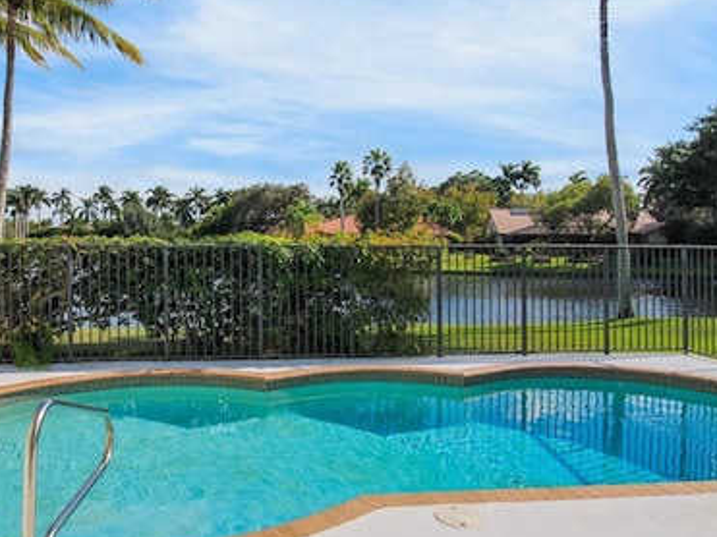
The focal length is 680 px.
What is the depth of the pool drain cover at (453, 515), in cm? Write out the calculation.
Edges: (433, 517), (477, 517)
Actual span ≈ 27.1 cm
Span in pixels = 477 - 433 = 44 px
Depth = focal length * actual span / span in pixels = 680 * 27.1 / 44 = 418.8 cm
